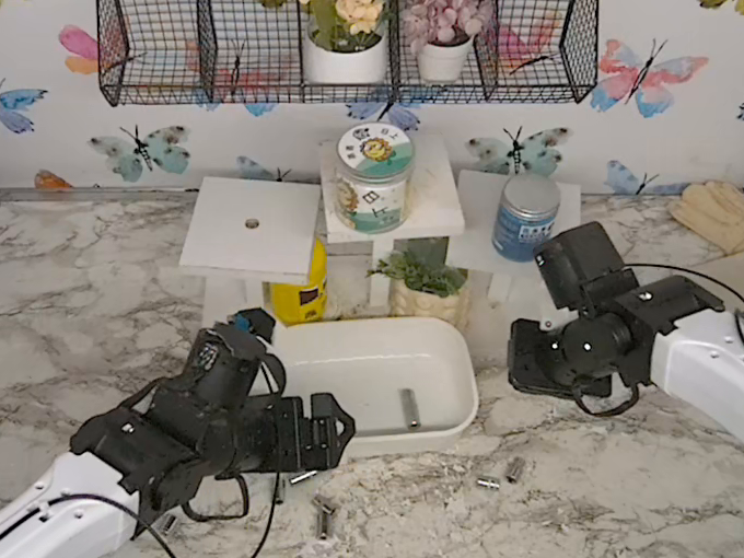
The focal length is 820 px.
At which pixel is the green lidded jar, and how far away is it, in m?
(373, 160), 0.829 m
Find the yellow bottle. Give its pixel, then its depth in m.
(306, 303), 1.024 m
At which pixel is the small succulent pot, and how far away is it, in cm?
(418, 290), 99.5 cm
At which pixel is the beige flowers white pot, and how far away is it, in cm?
(346, 31), 84.4 cm
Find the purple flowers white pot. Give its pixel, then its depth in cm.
(441, 18), 91.2 cm
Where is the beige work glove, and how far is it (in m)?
(727, 212), 1.205 m
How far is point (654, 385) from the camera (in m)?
0.617
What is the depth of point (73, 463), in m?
0.561
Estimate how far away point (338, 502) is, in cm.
93.2
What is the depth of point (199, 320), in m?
1.085
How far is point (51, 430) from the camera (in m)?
0.990
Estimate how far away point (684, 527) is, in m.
0.919
